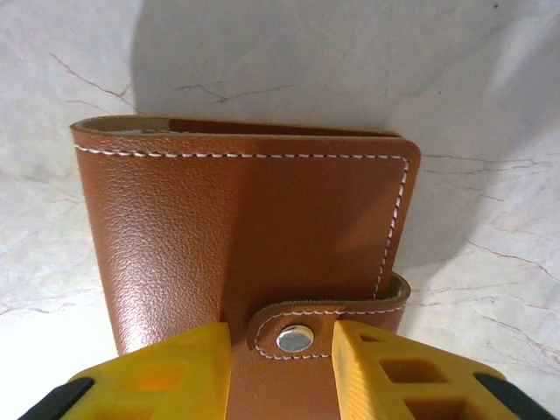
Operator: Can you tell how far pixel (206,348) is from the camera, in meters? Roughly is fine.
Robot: 0.07 m or so.
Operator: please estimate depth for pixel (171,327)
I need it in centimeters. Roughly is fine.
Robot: Pixel (171,327) sits about 9 cm away.
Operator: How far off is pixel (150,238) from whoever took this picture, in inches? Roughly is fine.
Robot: The camera is 3 in from pixel (150,238).
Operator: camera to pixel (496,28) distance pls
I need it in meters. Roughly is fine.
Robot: Looks like 0.08 m.
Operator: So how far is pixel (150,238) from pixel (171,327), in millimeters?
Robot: Best guess: 27 mm.
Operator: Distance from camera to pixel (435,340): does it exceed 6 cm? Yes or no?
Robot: Yes.
